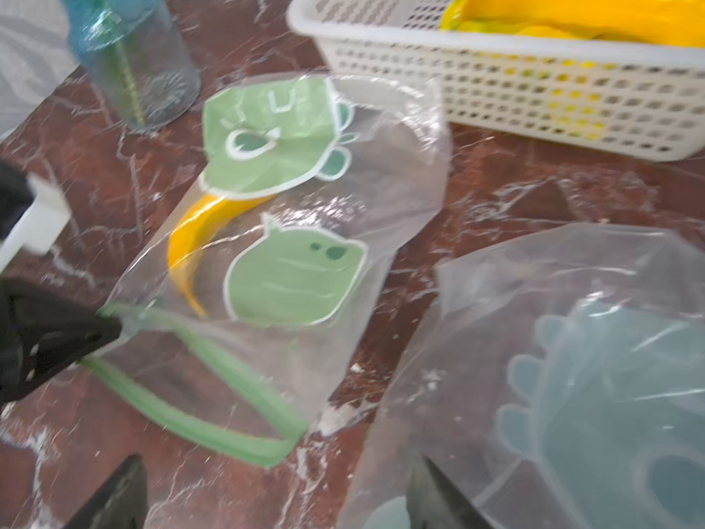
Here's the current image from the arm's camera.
**Where along the depth axis is the spot at pixel (665, 163), counting from the camera?**
That's 33.1 centimetres.

**Depth estimate for the spot at pixel (457, 225), please.**
I'd say 32.6 centimetres.

**How far does the spot at pixel (40, 30) lie from the point of view of this shot?**
The depth is 52.7 centimetres.

**Tell me how far into the scene the spot at pixel (524, 424) sits, measured from the camera.**
Its depth is about 25.4 centimetres.

**How far does the camera sit from the spot at pixel (330, 482)?**
It's 24.4 centimetres away.

**If I'm looking through this camera, how far away is the spot at pixel (496, 427)?**
Somewhere near 25.3 centimetres.

**Is the camera more than 10 centimetres away from the spot at pixel (694, 461)? (yes/no)**
yes

